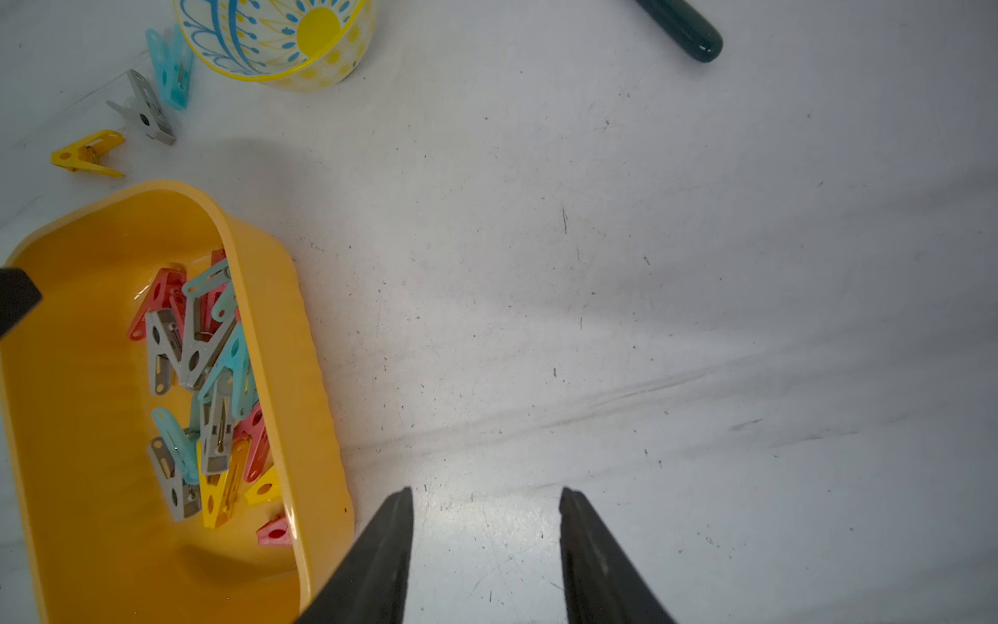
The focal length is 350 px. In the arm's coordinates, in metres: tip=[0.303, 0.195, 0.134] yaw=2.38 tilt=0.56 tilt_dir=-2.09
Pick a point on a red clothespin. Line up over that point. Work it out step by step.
Red clothespin: pixel (164, 295)
Where the gripper would land: (519, 417)
Offset right in the image ≈ -0.245 m
Offset up in the image ≈ 0.070 m
Image right, in the arm's axes = (cos(yaw), sin(yaw)) = (cos(2.38), sin(2.38)) = (-0.724, 0.690)
Image up, in the arm's axes = (-sin(yaw), cos(yaw)) = (-0.690, -0.724)
Move = offset right × image right + offset up × image up = -0.245 × (-0.724, 0.690) + 0.070 × (-0.690, -0.724) = (0.129, -0.220) m
Goal = tip + move = (0.303, 0.195) + (0.129, -0.220) = (0.432, -0.025) m
Distance to move = √(0.129² + (-0.220)²) = 0.255 m
Lined up before moving (within 0.02 m)? 0.255 ≥ 0.02, so no
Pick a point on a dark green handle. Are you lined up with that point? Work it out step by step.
Dark green handle: pixel (698, 37)
Where the gripper would land: (519, 417)
Offset right in the image ≈ 0.100 m
Offset up in the image ≈ 0.201 m
Image right, in the arm's axes = (cos(yaw), sin(yaw)) = (cos(2.38), sin(2.38)) = (-0.724, 0.690)
Image up, in the arm's axes = (-sin(yaw), cos(yaw)) = (-0.690, -0.724)
Move = offset right × image right + offset up × image up = 0.100 × (-0.724, 0.690) + 0.201 × (-0.690, -0.724) = (-0.211, -0.077) m
Goal = tip + move = (0.303, 0.195) + (-0.211, -0.077) = (0.092, 0.118) m
Distance to move = √((-0.211)² + (-0.077)²) = 0.225 m
Lined up (within 0.02 m)? 0.225 ≥ 0.02, so no
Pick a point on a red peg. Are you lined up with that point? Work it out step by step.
Red peg: pixel (275, 531)
Where the gripper would land: (519, 417)
Offset right in the image ≈ -0.157 m
Offset up in the image ≈ -0.073 m
Image right, in the arm's axes = (cos(yaw), sin(yaw)) = (cos(2.38), sin(2.38)) = (-0.724, 0.690)
Image up, in the arm's axes = (-sin(yaw), cos(yaw)) = (-0.690, -0.724)
Move = offset right × image right + offset up × image up = -0.157 × (-0.724, 0.690) + (-0.073) × (-0.690, -0.724) = (0.164, -0.055) m
Goal = tip + move = (0.303, 0.195) + (0.164, -0.055) = (0.467, 0.140) m
Distance to move = √(0.164² + (-0.055)²) = 0.173 m
Lined up (within 0.02 m)? 0.173 ≥ 0.02, so no
